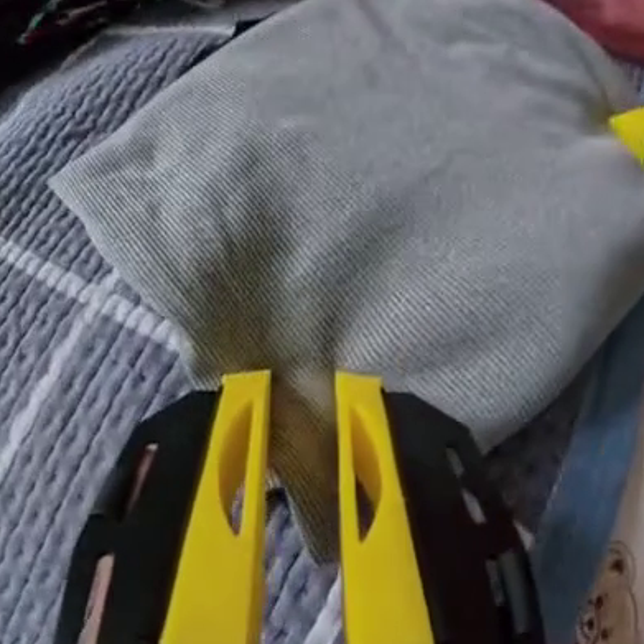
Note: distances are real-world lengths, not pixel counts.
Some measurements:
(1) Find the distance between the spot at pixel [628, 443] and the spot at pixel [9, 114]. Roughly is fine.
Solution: 42 cm
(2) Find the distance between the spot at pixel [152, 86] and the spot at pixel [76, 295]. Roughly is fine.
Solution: 14 cm
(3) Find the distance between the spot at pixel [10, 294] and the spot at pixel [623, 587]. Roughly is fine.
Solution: 33 cm
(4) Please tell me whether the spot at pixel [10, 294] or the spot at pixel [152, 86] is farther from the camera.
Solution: the spot at pixel [152, 86]
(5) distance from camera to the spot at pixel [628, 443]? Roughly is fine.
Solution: 17 cm
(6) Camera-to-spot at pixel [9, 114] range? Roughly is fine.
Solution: 27 cm
